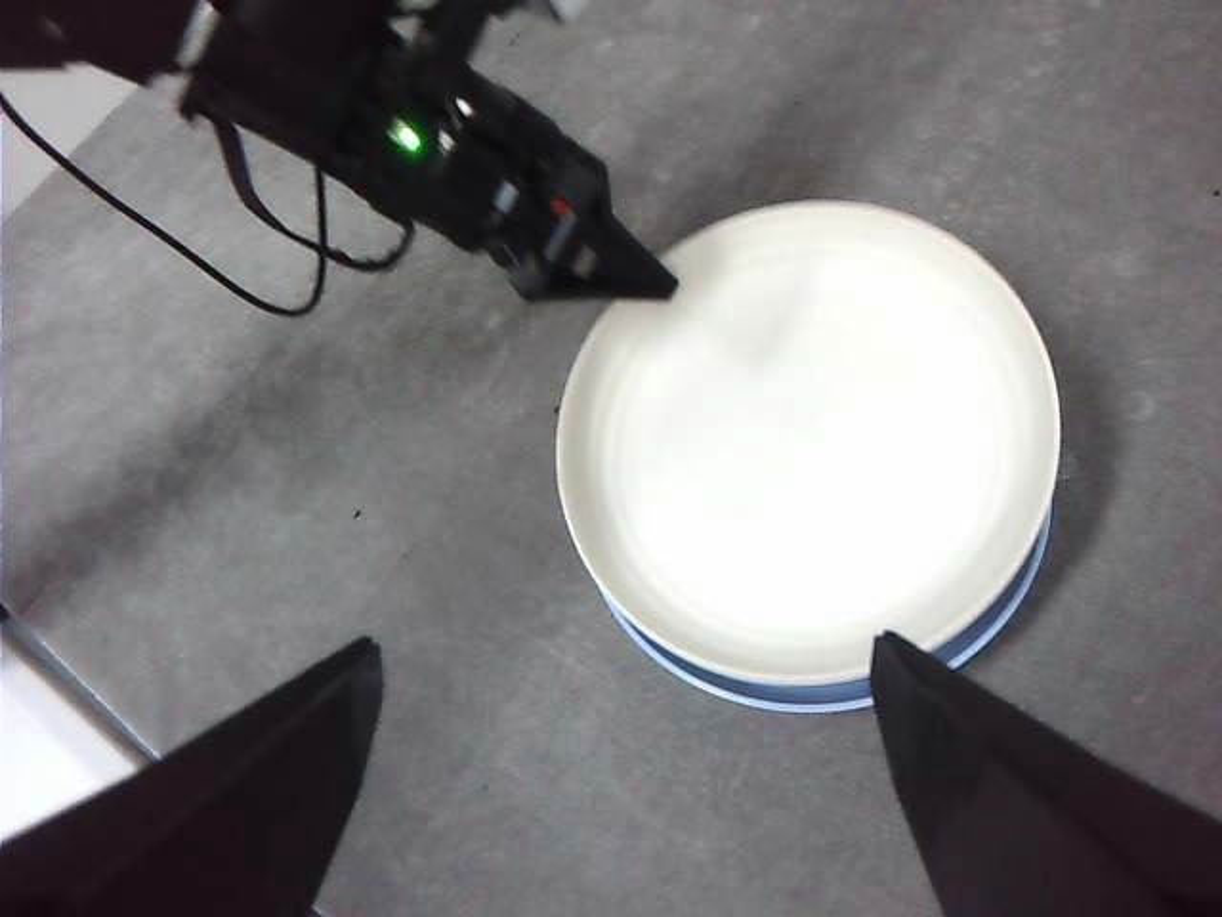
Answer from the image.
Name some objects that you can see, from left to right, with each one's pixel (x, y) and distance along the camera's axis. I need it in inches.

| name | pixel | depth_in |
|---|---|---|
| white plate | [839, 428] | 14.8 |
| blue plate | [967, 644] | 13.0 |

